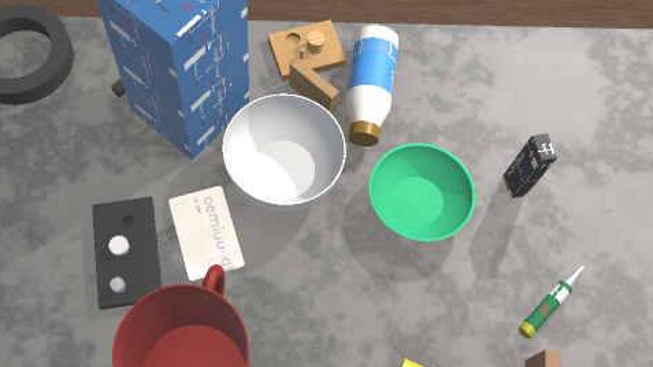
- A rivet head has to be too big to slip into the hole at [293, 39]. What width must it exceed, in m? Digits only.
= 0.016
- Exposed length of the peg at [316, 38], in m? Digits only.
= 0.017
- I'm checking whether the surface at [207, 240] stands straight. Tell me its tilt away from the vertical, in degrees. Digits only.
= 90
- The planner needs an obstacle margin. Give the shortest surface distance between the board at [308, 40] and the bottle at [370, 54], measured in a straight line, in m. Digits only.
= 0.008
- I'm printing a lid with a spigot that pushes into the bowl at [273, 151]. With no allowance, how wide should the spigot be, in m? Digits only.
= 0.113
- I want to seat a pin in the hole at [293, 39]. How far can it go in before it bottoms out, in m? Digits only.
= 0.007
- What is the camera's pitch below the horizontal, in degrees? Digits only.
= 66
